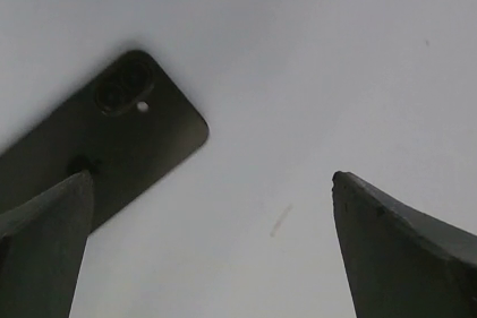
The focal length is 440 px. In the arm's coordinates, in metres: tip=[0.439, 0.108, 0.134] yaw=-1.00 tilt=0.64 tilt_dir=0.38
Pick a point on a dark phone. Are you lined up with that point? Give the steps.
Dark phone: pixel (128, 128)
Where the gripper would land, going straight down: (187, 115)
Gap right in the picture ≈ -0.033 m
Gap up in the picture ≈ -0.006 m
Picture right, in the arm's axes = (cos(yaw), sin(yaw)) = (cos(-1.00), sin(-1.00)) = (0.540, -0.841)
Picture up, in the arm's axes = (-sin(yaw), cos(yaw)) = (0.841, 0.540)
Move = gap right * picture right + gap up * picture up = -0.033 * (0.540, -0.841) + (-0.006) * (0.841, 0.540) = (-0.023, 0.025) m
Target = tip + move = (0.439, 0.108) + (-0.023, 0.025) = (0.416, 0.133) m
Distance to move = sqrt((-0.023)^2 + 0.025^2) = 0.034 m
Lined up (within 0.02 m)? 0.034 >= 0.02, so no
